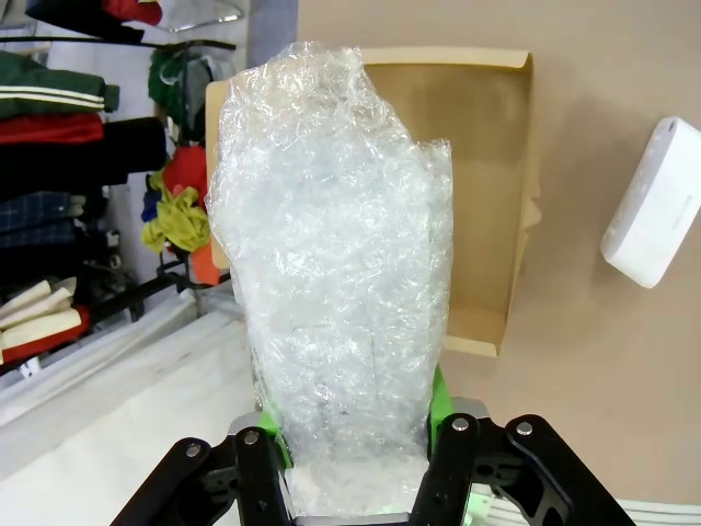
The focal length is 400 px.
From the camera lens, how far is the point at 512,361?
399mm

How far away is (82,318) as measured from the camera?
1.132m

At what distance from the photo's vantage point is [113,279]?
7.110 ft

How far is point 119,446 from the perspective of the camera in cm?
113.4

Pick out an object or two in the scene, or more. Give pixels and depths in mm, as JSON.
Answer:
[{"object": "wrapped clock", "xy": [329, 274], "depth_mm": 94}]

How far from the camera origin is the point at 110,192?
80.77 inches

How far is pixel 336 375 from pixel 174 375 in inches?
59.06

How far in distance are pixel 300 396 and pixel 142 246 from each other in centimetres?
225.1

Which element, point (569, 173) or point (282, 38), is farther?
point (282, 38)

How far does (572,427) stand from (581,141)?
0.312m

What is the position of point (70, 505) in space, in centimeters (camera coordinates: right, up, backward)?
(-94.4, -78.9, -91.0)

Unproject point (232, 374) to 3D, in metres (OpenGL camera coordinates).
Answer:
(-0.548, -0.476, -1.710)

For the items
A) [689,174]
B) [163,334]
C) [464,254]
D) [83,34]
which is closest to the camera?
[689,174]

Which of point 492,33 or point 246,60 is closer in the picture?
point 492,33

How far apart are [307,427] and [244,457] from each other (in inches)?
1.00

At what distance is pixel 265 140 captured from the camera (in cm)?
8.4

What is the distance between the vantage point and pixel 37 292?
958mm

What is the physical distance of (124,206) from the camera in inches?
79.33
